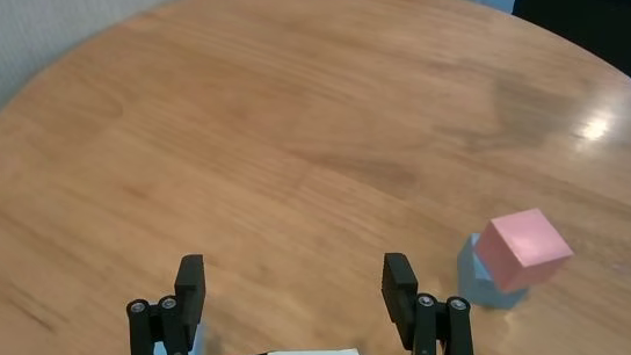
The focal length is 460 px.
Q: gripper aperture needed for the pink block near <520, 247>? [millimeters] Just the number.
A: 40
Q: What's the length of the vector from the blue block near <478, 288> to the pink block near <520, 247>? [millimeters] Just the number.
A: 43
